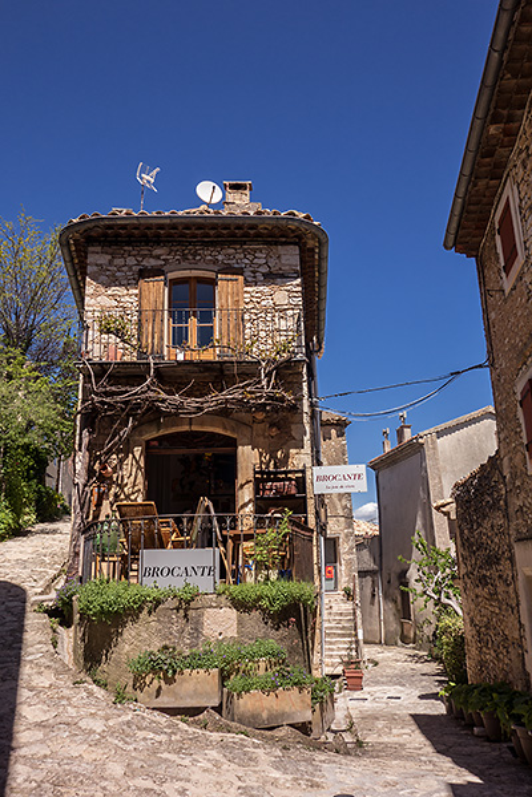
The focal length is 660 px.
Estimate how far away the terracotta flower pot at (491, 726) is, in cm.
756.6
